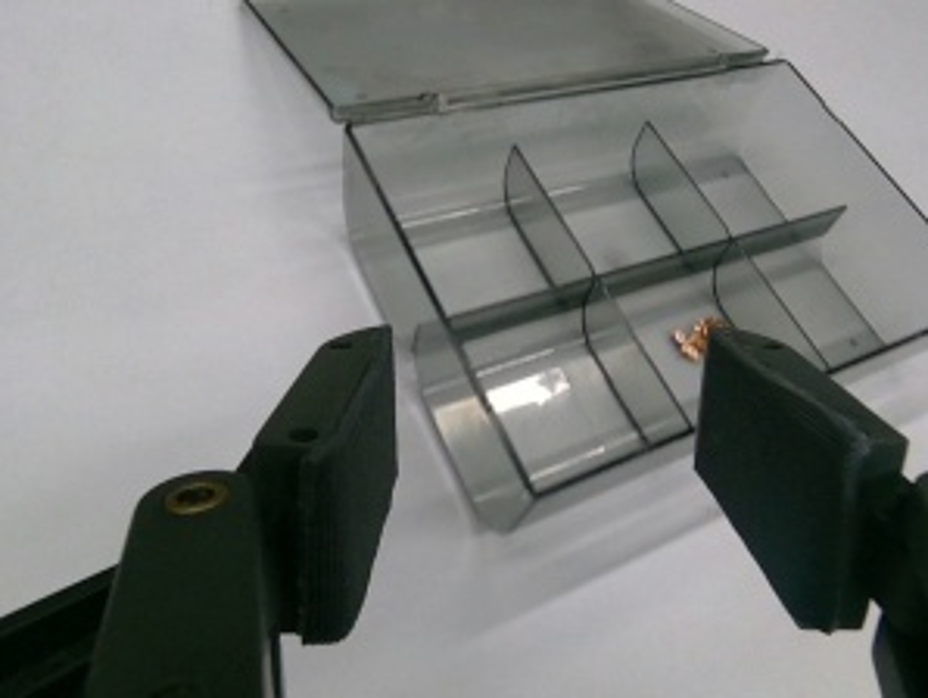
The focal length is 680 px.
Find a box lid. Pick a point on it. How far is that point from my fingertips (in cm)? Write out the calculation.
Where the fingertips would meet: at (562, 419), depth ≈ 11.4 cm
Box lid: at (400, 57), depth ≈ 24.4 cm
Ahead = object depth - fingertip depth = 24.4 - 11.4 = 13.0 cm
Right of the fingertips ≈ -4.8 cm
Down from the fingertips ≈ -12.2 cm
Total distance = sqrt(ahead^2 + right^2 + down^2) = sqrt(13.0^2 + (-4.8)^2 + (-12.2)^2) = 18.5 cm
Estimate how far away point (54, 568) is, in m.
0.16
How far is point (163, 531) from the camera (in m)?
0.07
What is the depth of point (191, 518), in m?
0.07
